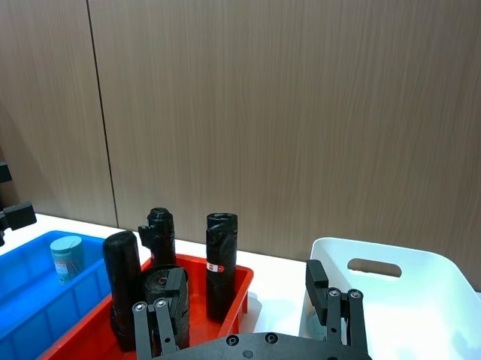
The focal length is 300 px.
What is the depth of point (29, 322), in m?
0.369
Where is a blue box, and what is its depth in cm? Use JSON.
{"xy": [40, 307], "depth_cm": 38.3}
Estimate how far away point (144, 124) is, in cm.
63.7
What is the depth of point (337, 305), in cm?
12.9
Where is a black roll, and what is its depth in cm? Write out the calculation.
Location: (221, 234)
Edges: (207, 267), (234, 267)
Span in pixels = 234 - 207 = 27 px
Actual span ≈ 4.1 cm
Depth = focal length * actual span / span in pixels = 300 * 4.1 / 27 = 45.6 cm
